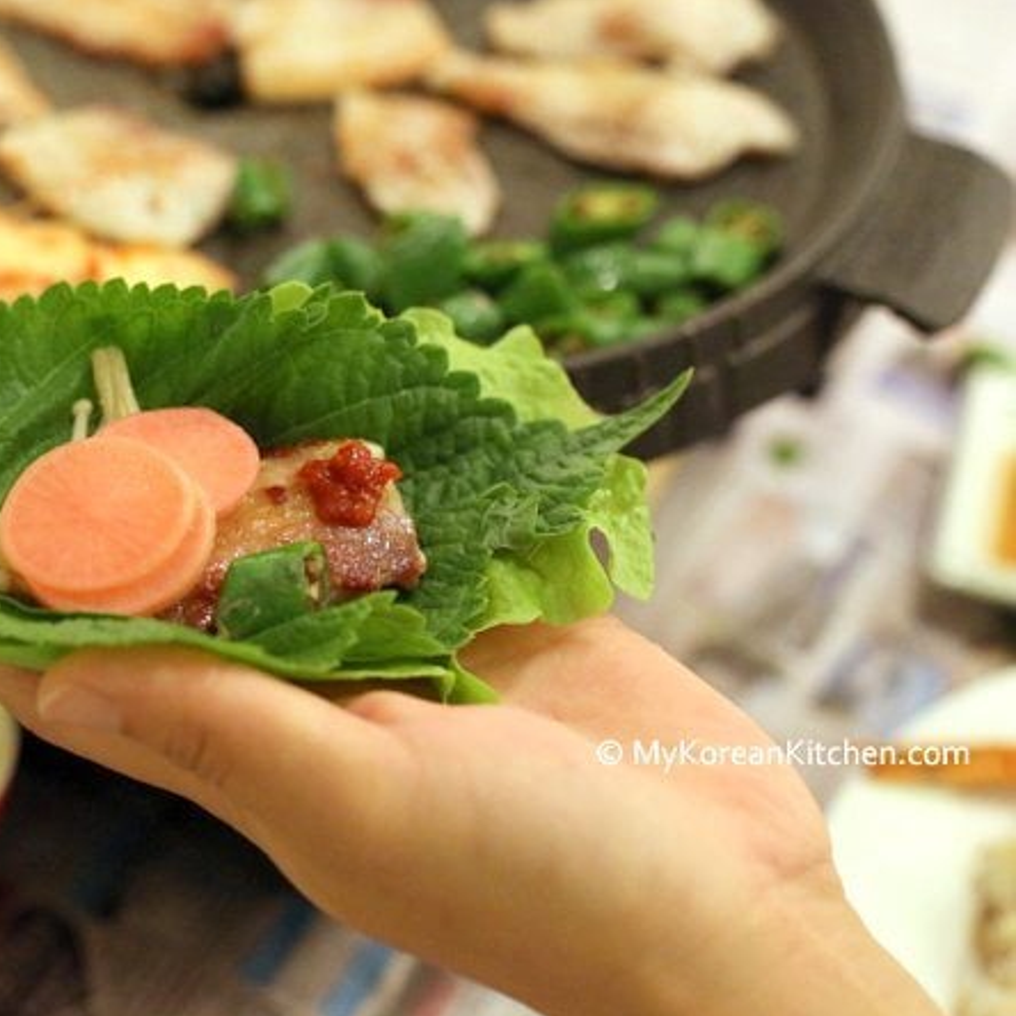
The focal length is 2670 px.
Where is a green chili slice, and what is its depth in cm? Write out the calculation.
Position in the image: (602, 213)
Edge pixels: (550, 229), (657, 195)
Apparent span = √((657 - 550)² + (229 - 195)²) = 112 px
Real span ≈ 2.8 cm
Distance from the camera = focal length · real span / apparent span = 2670 · 2.8 / 112 = 66.7 cm
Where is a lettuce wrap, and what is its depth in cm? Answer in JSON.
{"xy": [282, 392], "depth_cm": 51.1}
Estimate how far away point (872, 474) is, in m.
0.725
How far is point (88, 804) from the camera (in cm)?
62.9
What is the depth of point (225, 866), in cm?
61.4
